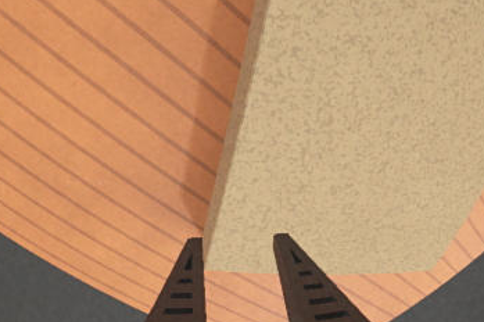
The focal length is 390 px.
Nearer to the end effector: the spot at pixel (89, 13) or the box at (368, 99)? Tell me briefly. Answer: It would be the box at (368, 99).
need to line up on the spot at pixel (398, 3), how much each way
Tell me briefly. Answer: I'd say 0.079 meters to the right and 0.050 meters up.
How far should I advance the hand so its fingertips are level with the spot at pixel (398, 3)? Tell me briefly. Answer: 0.082 meters more.
